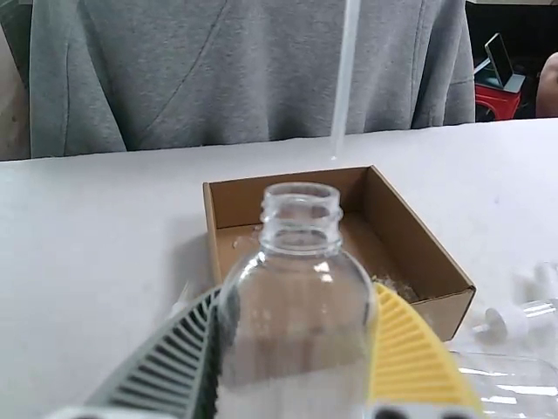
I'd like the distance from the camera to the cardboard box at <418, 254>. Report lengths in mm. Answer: 313 millimetres
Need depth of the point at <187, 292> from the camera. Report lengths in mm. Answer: 318 millimetres
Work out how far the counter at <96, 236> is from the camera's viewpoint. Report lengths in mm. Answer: 377 millimetres
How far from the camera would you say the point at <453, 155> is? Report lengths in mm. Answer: 500 millimetres
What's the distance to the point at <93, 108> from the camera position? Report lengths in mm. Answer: 457 millimetres
